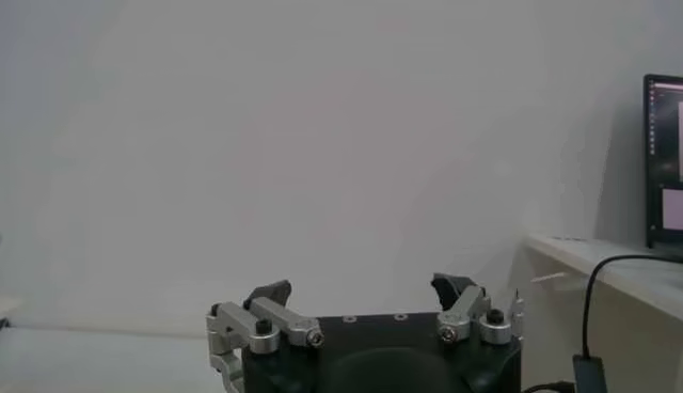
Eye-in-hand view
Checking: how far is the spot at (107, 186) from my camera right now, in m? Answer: Around 0.56 meters.
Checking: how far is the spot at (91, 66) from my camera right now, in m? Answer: Around 0.53 meters.
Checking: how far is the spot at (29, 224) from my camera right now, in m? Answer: Around 0.56 meters.
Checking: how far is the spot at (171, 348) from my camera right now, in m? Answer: Around 0.55 meters.
